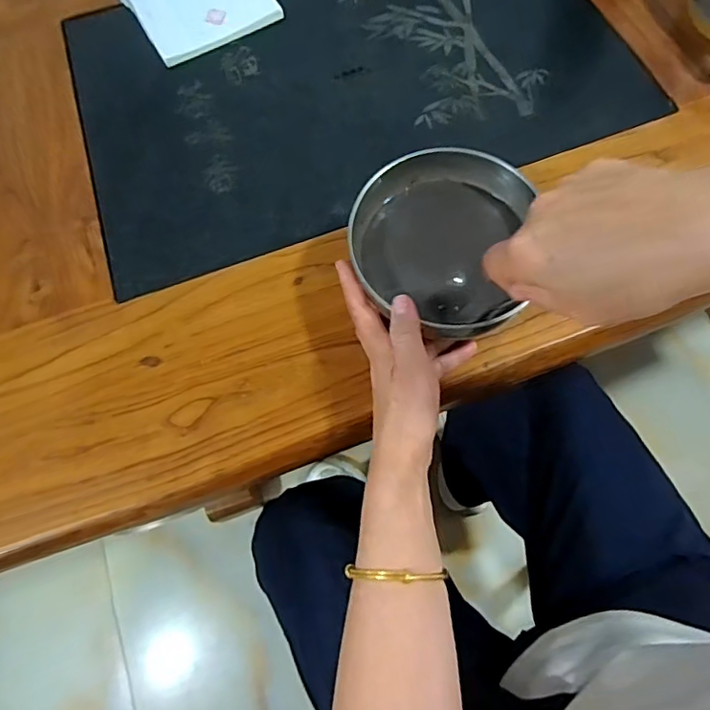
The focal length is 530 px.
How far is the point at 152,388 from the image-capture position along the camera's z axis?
47.1 centimetres

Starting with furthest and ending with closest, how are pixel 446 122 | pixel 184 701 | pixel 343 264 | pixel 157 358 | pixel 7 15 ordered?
pixel 184 701 > pixel 7 15 > pixel 446 122 > pixel 157 358 > pixel 343 264

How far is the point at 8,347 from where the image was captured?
1.647 feet

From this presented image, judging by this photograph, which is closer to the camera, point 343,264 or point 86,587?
point 343,264

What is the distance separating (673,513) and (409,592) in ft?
1.187

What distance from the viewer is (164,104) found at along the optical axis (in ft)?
1.880

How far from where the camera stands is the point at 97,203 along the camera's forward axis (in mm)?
531

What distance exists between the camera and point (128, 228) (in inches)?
20.49

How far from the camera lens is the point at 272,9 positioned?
0.597 metres

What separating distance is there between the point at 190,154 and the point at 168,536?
2.713ft

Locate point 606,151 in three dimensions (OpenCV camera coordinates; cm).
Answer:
(25.0, -20.3, 49.9)

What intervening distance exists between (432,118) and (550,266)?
0.372 meters

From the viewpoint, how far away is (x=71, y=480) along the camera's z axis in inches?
17.73

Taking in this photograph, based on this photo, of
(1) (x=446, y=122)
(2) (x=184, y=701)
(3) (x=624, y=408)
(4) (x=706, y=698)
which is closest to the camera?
(4) (x=706, y=698)

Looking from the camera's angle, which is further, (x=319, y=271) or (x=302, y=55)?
(x=302, y=55)

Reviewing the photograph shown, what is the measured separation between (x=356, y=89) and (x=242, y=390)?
0.361 m

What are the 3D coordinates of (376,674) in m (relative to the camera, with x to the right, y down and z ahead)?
(0.013, 0.179, 0.332)

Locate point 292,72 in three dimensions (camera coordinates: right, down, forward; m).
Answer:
(-0.073, -0.328, 0.580)

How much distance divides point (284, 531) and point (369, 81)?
1.693ft

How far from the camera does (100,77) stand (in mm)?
584

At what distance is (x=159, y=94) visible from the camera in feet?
1.897

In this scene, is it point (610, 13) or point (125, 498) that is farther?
point (610, 13)

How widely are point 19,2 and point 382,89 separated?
0.514 m
